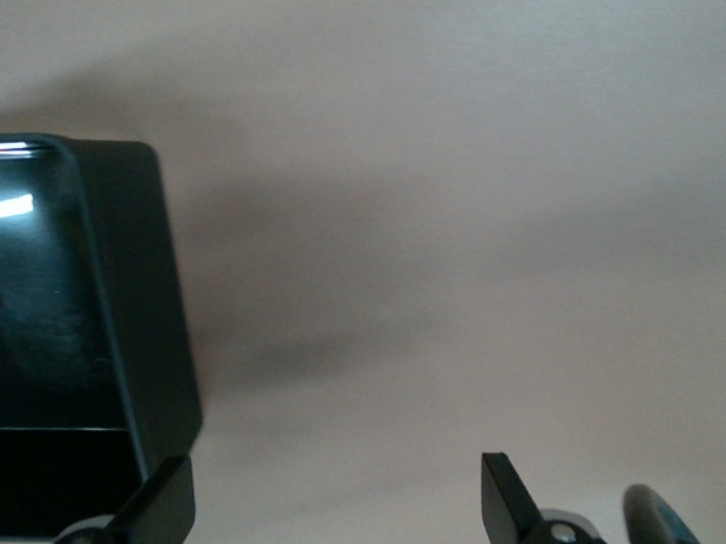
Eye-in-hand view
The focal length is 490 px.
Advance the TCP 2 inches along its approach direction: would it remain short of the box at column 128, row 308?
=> yes
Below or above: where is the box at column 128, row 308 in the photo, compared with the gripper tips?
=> above
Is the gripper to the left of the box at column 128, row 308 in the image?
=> no
